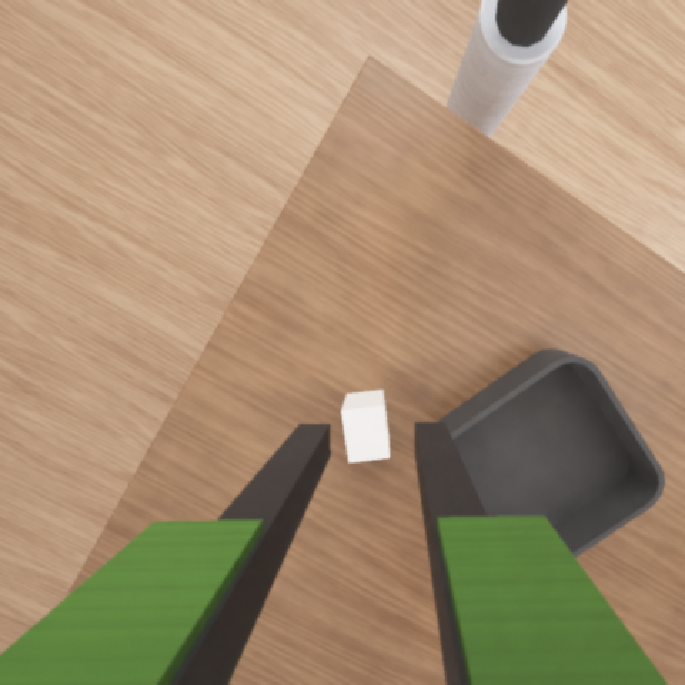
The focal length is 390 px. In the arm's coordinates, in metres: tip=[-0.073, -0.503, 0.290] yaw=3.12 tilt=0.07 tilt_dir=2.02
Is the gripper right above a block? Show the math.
Block: pixel (366, 425)
Where the gripper would land: (378, 341)
Gap right in the picture ~ -0.014 m
Gap up in the picture ~ -0.080 m
Picture right, in the arm's axes = (cos(yaw), sin(yaw)) = (cos(3.12), sin(3.12)) = (-1.000, 0.022)
Picture up, in the arm's axes = (-sin(yaw), cos(yaw)) = (-0.022, -1.000)
Move = gap right * picture right + gap up * picture up = -0.014 * (-1.000, 0.022) + (-0.080) * (-0.022, -1.000) = (0.016, 0.080) m
Target = tip + move = (-0.073, -0.503) + (0.016, 0.080) = (-0.057, -0.423) m
Distance to move = sqrt(0.016**2 + 0.080**2) = 0.082 m
Lined up (within 0.02 m)? 0.082 >= 0.02, so no
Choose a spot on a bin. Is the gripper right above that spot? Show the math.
Bin: pixel (557, 450)
Where the gripper would land: (378, 341)
Gap right in the picture ~ 0.220 m
Gap up in the picture ~ -0.139 m
Picture right, in the arm's axes = (cos(yaw), sin(yaw)) = (cos(3.12), sin(3.12)) = (-1.000, 0.022)
Picture up, in the arm's axes = (-sin(yaw), cos(yaw)) = (-0.022, -1.000)
Move = gap right * picture right + gap up * picture up = 0.220 * (-1.000, 0.022) + (-0.139) * (-0.022, -1.000) = (-0.217, 0.144) m
Target = tip + move = (-0.073, -0.503) + (-0.217, 0.144) = (-0.290, -0.359) m
Distance to move = sqrt((-0.217)**2 + 0.144**2) = 0.260 m
Lined up (within 0.02 m)? 0.260 >= 0.02, so no
